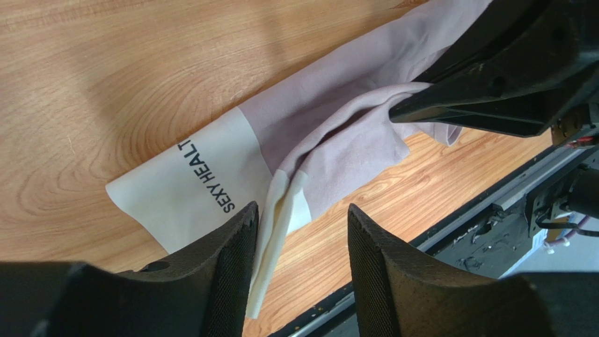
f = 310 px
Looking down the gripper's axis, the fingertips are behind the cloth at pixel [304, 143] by 1.4 inches.
